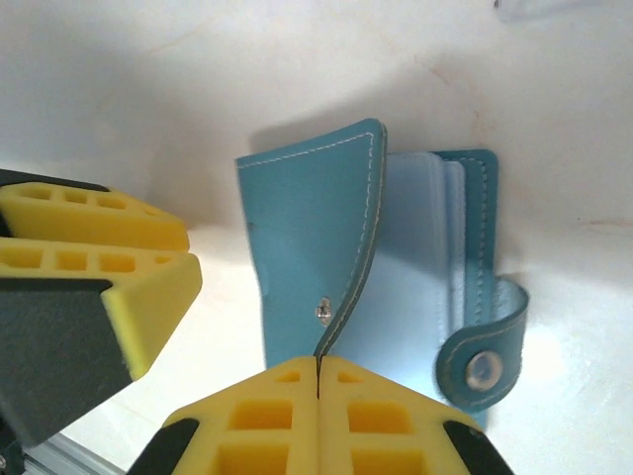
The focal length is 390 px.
Tell me how far into the scene point <238, 185> sits, measured from the camera. Use metres. Leave out the unit. 0.145
Estimate the distance between the camera and point <305, 347>. Use metres. Leave out the unit. 0.136
How far away from the viewer does point <372, 74> sit in metres? Leave out the unit. 0.124
Give the depth of point <410, 203> relative to the camera. Use metres. Leave out the unit. 0.122
Need depth of point <573, 316> from the camera. Use metres. Leave out the unit. 0.119
Who is nearer to the camera, point <81, 137> or point <277, 17>? point <277, 17>
